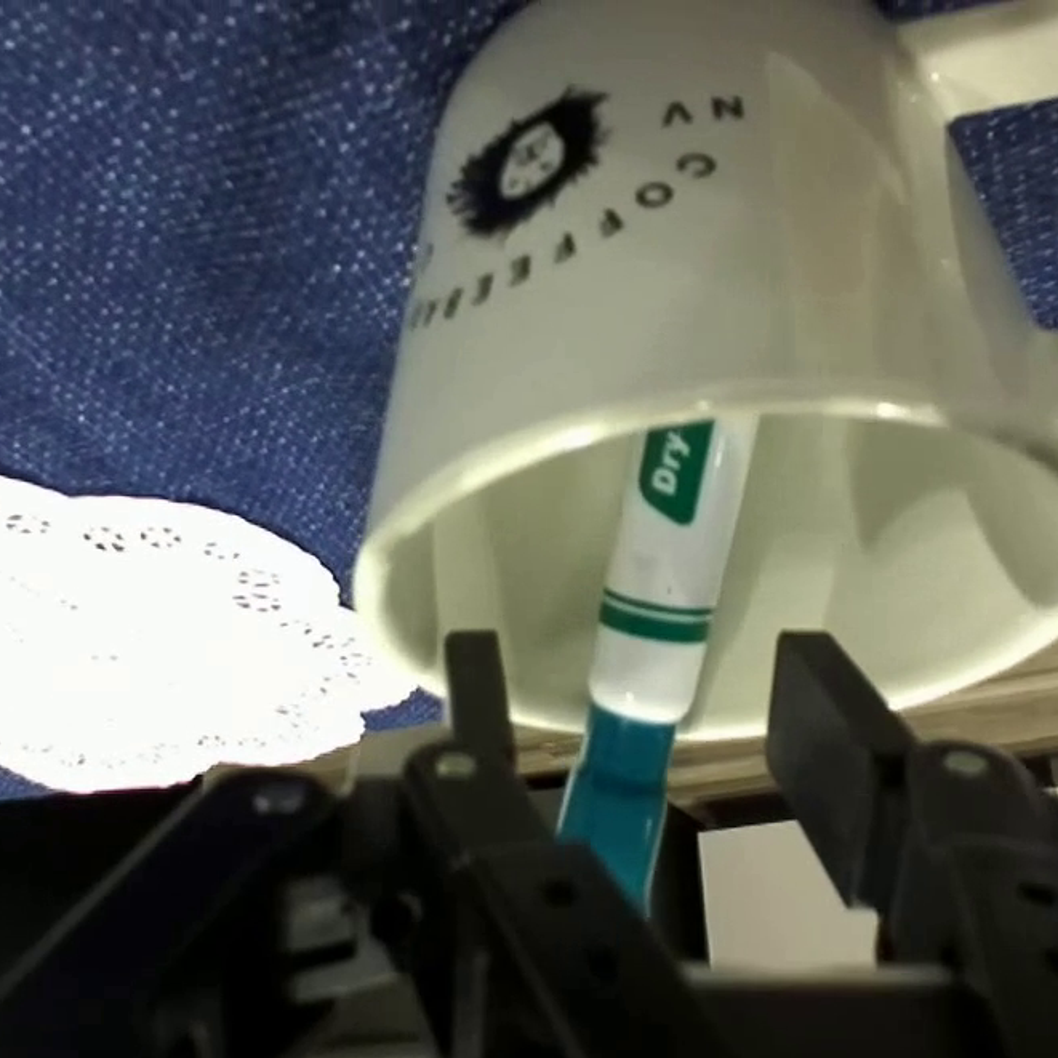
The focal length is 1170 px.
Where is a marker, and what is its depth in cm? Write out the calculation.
Pixel: (685, 493)
Edge pixels: (596, 640), (703, 665)
Apparent size = √((703 − 596)² + (665 − 640)²) = 110 px
Actual size ≈ 1.7 cm
Depth = focal length × actual size ÷ apparent size = 1170 × 1.7 ÷ 110 = 18.1 cm
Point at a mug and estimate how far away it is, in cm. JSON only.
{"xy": [713, 250], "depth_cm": 12.7}
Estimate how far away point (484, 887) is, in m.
0.097
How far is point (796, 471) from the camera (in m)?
0.192
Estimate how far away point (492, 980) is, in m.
0.095
